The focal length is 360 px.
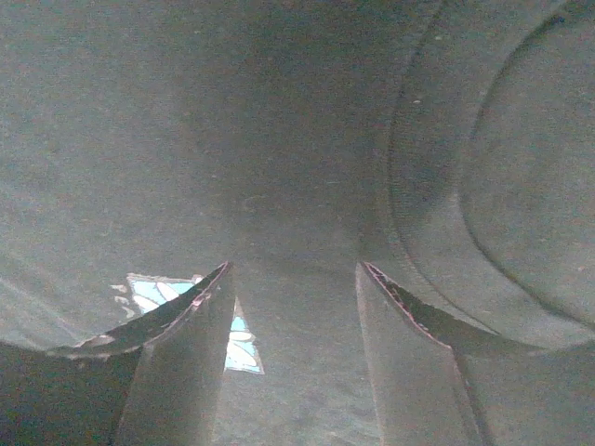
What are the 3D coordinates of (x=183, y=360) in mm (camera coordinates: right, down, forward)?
(-26, 30, 83)

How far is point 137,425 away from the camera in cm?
6.5

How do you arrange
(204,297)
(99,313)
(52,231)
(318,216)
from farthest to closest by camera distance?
(99,313), (52,231), (318,216), (204,297)

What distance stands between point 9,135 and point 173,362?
0.160 meters

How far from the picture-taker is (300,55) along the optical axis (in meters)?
0.117

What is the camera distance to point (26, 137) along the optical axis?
167mm

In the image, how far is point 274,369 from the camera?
0.720 feet

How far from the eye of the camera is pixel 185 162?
0.499 ft

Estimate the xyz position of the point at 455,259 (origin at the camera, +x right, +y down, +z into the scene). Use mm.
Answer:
(63, 13, 145)

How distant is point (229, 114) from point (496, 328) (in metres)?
0.145

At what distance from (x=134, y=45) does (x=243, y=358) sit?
0.571 feet

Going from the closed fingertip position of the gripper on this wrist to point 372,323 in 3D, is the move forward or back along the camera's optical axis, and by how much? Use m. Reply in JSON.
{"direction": "back", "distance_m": 0.030}

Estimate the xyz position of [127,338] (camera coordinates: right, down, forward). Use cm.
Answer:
(-3.6, 2.3, 7.6)

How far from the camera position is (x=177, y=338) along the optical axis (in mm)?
79

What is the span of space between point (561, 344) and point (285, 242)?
128 mm

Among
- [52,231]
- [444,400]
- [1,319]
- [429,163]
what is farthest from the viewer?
[1,319]

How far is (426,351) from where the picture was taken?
0.228 ft

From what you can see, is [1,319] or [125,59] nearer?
[125,59]

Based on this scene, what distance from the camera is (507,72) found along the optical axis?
0.106 m

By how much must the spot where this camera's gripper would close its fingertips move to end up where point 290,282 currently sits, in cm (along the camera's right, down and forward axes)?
(-0.3, 0.9, 2.6)

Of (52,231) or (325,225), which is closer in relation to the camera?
(325,225)

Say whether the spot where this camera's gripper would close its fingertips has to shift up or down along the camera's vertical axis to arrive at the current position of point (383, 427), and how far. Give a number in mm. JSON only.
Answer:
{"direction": "down", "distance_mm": 41}

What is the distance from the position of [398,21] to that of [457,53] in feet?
0.065

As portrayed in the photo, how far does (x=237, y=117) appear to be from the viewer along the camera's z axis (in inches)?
5.32

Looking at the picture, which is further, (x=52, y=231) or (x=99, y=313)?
(x=99, y=313)

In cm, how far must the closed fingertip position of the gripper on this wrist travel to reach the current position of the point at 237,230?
3.5
